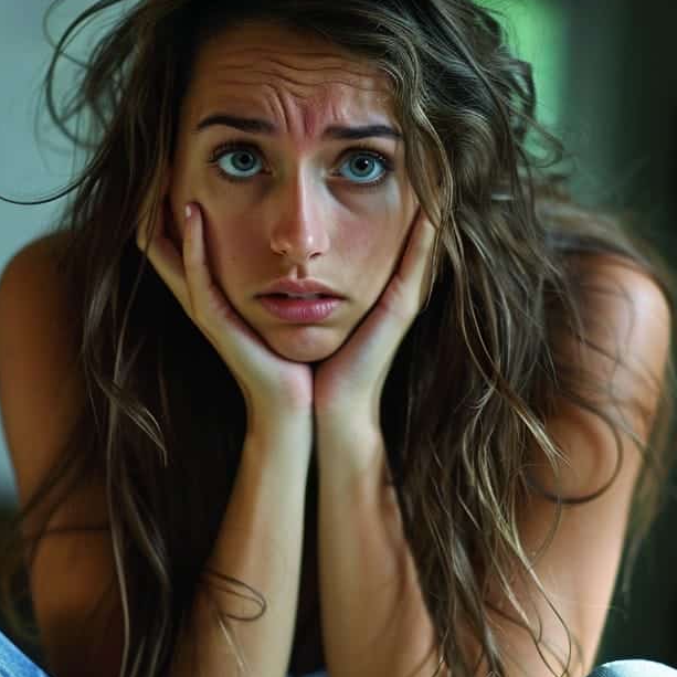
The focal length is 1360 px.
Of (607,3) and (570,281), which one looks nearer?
(570,281)

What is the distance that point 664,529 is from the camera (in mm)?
3453

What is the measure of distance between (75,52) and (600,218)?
175cm

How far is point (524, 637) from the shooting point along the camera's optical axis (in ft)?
3.17

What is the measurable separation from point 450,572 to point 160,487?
0.74 ft

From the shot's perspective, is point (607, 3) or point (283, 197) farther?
point (607, 3)

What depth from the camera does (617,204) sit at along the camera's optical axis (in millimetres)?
1300

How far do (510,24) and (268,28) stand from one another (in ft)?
0.78

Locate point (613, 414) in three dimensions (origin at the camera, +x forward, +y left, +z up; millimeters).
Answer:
(1032, -206, -57)

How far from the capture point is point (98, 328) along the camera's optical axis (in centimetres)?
100

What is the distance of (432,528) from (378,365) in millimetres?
125

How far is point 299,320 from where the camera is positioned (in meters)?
0.94

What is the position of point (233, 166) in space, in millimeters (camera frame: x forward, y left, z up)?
(942, 72, 118)

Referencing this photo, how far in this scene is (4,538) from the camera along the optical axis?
3.45ft

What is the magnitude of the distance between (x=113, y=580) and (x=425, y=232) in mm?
339

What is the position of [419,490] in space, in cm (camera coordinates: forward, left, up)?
(99, -6, -11)

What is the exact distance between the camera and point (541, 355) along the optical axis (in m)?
1.03

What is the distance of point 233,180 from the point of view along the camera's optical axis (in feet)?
3.09

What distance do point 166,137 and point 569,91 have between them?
2.83 metres

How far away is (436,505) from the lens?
38.7 inches
